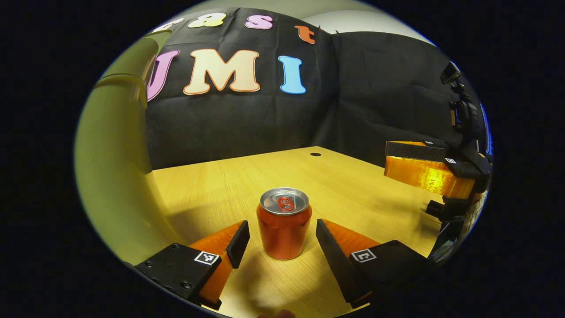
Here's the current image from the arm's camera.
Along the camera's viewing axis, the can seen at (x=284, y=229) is 11 cm out.
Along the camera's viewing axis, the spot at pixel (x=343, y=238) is 10 cm out.
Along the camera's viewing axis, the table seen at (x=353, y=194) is 31 cm out.
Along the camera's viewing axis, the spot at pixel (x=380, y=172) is 43 cm out.
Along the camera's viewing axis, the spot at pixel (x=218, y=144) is 58 cm out.
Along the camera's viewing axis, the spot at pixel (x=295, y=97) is 69 cm out.
